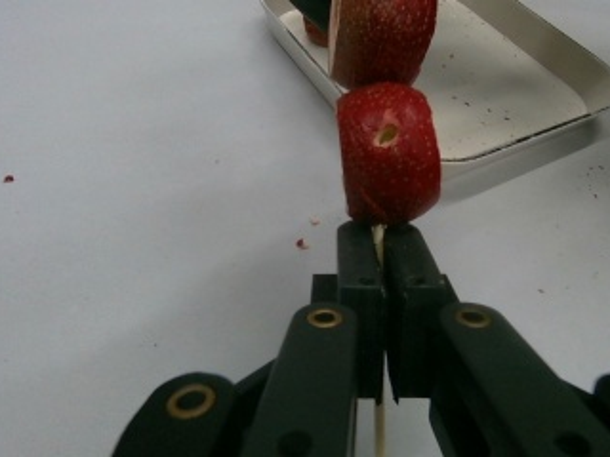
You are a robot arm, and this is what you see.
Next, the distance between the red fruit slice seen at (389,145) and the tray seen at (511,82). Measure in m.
0.169 m
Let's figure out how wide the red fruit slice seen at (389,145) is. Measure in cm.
2.1 cm
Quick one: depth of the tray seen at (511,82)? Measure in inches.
8.6 in
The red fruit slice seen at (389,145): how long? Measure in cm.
3.0 cm
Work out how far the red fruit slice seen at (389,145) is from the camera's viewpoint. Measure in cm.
8.5 cm
